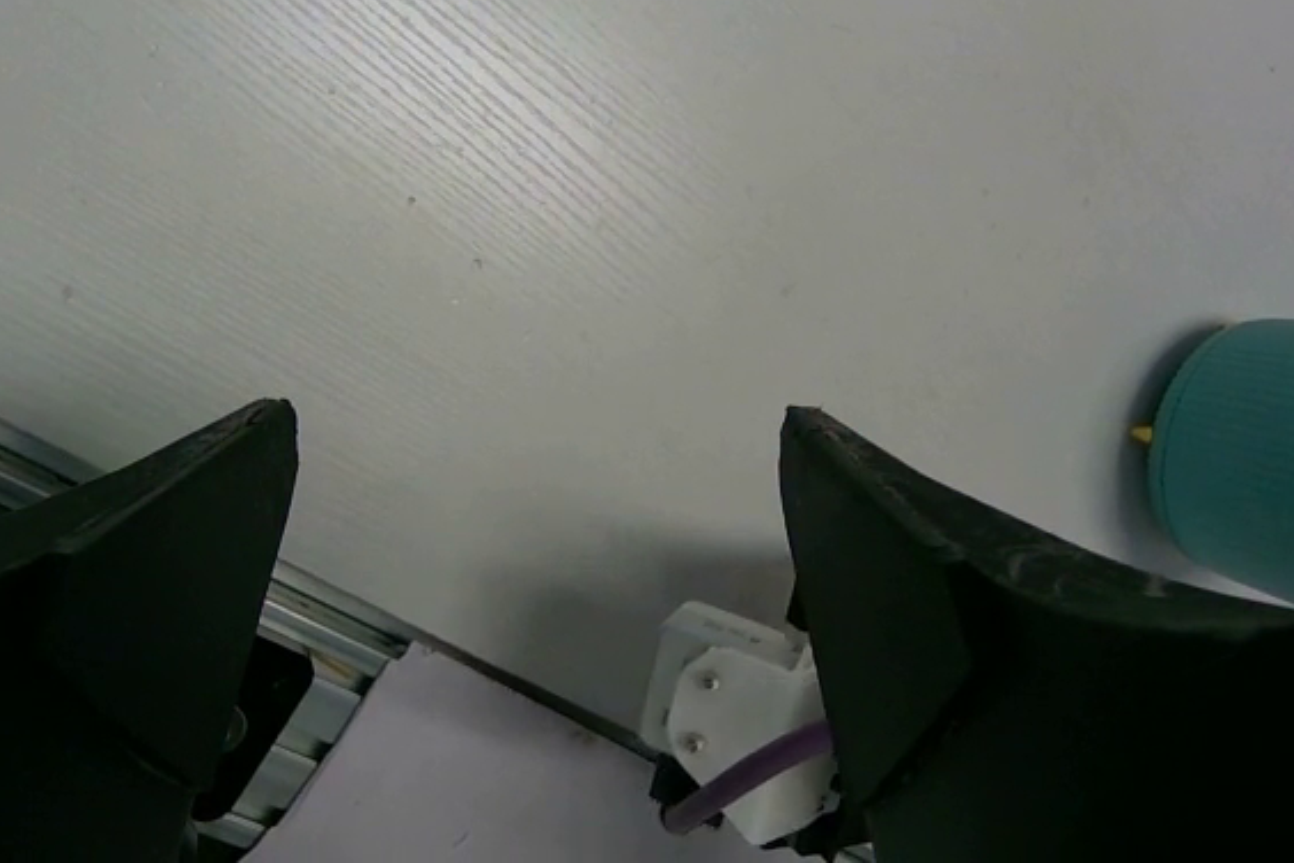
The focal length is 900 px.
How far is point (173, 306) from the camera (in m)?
0.308
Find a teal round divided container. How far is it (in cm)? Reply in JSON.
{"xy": [1233, 455], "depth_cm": 43.9}
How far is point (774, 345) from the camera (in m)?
0.402
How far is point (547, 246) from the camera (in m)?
0.356
